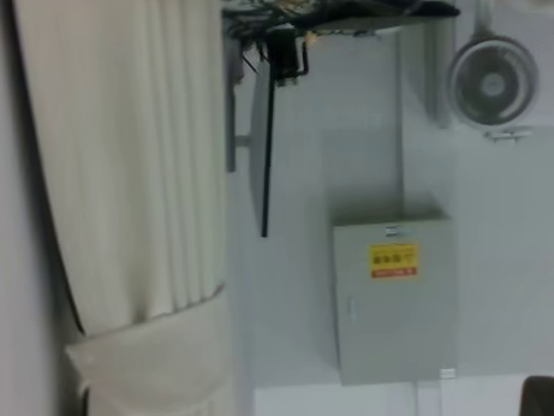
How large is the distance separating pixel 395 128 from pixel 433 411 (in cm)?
137.8

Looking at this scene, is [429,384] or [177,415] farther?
[429,384]

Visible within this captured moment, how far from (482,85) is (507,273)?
1124 millimetres

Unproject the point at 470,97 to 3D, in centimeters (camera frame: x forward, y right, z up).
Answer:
(257.9, 68.5, 39.0)

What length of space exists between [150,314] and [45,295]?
10.7 centimetres

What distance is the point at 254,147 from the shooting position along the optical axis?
66.16 inches

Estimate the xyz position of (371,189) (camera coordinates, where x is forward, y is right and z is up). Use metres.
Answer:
(3.336, 0.435, 0.086)

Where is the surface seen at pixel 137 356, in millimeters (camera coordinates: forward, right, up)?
(765, -144, -154)

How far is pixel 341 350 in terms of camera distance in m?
3.431

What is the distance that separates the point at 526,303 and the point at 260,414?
1379 millimetres

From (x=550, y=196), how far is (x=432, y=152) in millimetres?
578

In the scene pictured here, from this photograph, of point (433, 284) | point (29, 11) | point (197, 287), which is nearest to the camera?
point (29, 11)

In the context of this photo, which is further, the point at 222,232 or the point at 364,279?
the point at 364,279

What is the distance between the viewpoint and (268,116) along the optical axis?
1.581m

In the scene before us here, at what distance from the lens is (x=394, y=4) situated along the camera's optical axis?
1.510 metres

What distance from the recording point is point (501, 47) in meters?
2.504

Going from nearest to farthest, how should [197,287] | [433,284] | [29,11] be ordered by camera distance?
[29,11] → [197,287] → [433,284]

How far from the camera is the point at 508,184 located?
3285mm

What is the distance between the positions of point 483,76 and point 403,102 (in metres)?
0.722

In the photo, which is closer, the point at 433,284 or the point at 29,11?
the point at 29,11

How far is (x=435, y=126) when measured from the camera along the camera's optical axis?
3269mm

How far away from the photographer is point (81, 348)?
2.521ft

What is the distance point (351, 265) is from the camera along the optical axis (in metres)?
3.355
